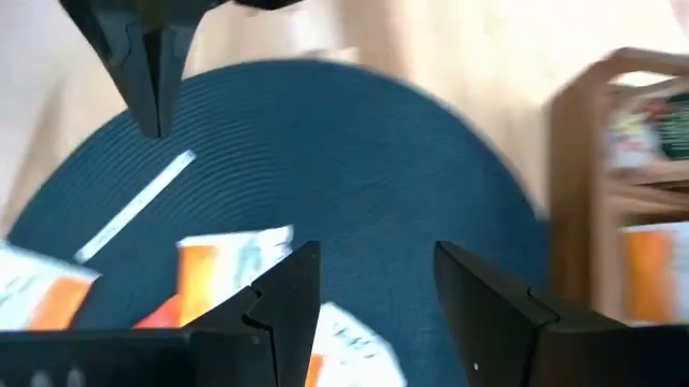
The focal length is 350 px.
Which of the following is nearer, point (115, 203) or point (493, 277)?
point (493, 277)

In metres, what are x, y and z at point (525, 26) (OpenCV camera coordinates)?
(0.146, -0.139, 0.289)

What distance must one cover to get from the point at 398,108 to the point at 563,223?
0.14 meters

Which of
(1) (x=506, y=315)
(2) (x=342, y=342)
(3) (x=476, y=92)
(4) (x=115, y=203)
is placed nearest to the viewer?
(1) (x=506, y=315)

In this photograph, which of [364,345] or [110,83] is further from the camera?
[110,83]

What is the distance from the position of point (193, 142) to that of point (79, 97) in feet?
0.33

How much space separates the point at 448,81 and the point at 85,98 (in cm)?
28.1

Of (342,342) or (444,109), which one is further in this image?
(444,109)

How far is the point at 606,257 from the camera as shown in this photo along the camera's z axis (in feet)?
0.61

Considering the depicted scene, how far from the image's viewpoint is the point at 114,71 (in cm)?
15.2

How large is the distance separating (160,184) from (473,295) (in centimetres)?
23.4

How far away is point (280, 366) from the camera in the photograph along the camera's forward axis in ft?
0.21

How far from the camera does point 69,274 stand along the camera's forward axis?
22.7 centimetres

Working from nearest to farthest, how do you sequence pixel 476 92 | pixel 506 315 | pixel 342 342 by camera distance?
1. pixel 506 315
2. pixel 342 342
3. pixel 476 92

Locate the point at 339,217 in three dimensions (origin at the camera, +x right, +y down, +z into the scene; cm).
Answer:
(-0.8, 1.6, 24.0)

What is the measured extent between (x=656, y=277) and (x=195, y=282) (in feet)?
0.93

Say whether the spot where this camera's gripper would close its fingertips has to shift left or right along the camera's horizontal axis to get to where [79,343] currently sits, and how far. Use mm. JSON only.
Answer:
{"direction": "left", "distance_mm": 37}

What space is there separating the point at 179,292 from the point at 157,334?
8.48 inches

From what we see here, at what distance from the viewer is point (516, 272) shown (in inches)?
9.03

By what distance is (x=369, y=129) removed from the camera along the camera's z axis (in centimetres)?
25.9

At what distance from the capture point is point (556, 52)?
28.1cm

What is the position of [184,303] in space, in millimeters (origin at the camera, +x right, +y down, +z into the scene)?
(-104, 69, 218)

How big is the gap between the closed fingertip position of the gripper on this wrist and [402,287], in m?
0.13

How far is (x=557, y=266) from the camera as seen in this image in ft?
0.73

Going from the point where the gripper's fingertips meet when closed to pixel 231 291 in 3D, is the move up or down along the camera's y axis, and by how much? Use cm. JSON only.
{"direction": "down", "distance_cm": 4.2}

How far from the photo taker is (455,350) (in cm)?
21.5

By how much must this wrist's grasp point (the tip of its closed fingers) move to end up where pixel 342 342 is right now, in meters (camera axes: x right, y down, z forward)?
(-0.015, 0.072, 0.102)
